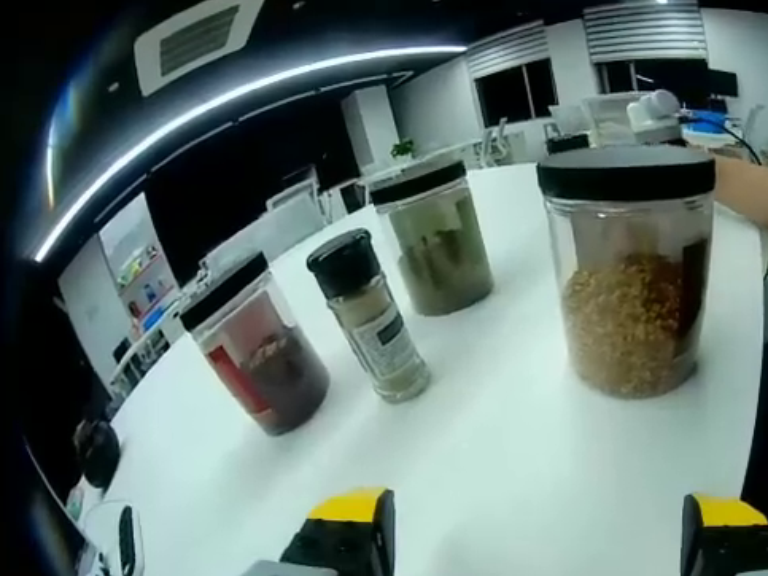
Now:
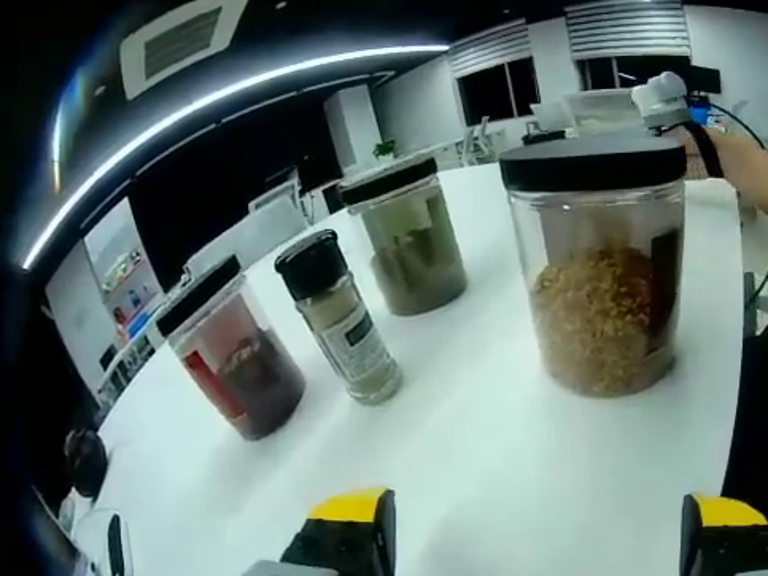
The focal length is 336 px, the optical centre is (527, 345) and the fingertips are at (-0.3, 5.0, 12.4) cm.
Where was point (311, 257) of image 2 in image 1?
[345, 256]
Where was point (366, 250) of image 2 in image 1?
[393, 250]
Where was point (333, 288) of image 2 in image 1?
[366, 287]
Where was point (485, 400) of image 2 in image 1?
[514, 400]
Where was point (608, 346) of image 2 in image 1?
[637, 349]
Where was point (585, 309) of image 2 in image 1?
[616, 313]
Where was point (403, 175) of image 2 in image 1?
[432, 177]
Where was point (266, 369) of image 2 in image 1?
[291, 366]
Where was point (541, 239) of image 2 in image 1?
[572, 244]
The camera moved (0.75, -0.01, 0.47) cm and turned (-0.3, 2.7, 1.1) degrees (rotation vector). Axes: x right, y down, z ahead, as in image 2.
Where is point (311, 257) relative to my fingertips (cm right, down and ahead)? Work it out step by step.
Match in image 1: (345, 256)
Lens distortion: too large to triangulate
Depth ≈ 14.1 cm
Right of the camera ≈ -11.0 cm
Down from the camera ≈ -4.5 cm
Offset = (right, down, depth) - fingertips = (-11.0, -4.5, 14.1) - (-0.3, 5.0, 12.4) = (-10.7, -9.5, 1.7) cm
Would closing now pinch that exact spot? no
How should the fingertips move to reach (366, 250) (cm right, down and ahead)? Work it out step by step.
Match in image 1: (393, 250)
Lens distortion: too large to triangulate
Depth ≈ 24.9 cm
Right of the camera ≈ -13.4 cm
Down from the camera ≈ -7.9 cm
Offset = (right, down, depth) - fingertips = (-13.4, -7.9, 24.9) - (-0.3, 5.0, 12.4) = (-13.1, -12.9, 12.5) cm
Would closing now pinch that exact spot? no
